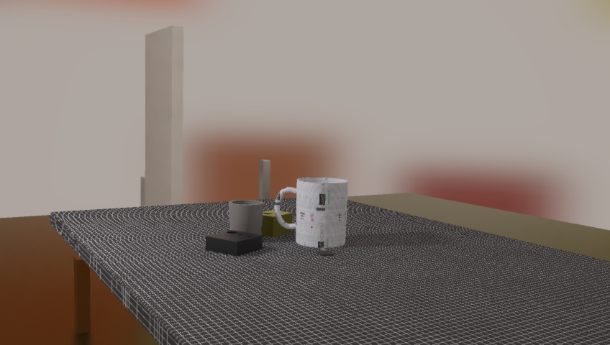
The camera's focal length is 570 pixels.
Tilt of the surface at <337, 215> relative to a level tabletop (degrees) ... 89 deg
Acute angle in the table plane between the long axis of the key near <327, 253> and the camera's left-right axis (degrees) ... 83 deg
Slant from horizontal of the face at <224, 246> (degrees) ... 90 deg
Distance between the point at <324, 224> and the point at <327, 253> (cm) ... 6.5 cm
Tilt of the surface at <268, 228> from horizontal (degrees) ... 90 deg
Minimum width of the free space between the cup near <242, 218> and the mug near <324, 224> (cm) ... 2.1 cm
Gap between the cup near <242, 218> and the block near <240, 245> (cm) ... 1.1 cm
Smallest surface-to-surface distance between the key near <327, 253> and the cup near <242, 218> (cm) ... 12.4 cm
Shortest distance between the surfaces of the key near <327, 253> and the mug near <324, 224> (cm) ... 0.8 cm
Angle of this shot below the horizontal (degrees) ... 6 deg
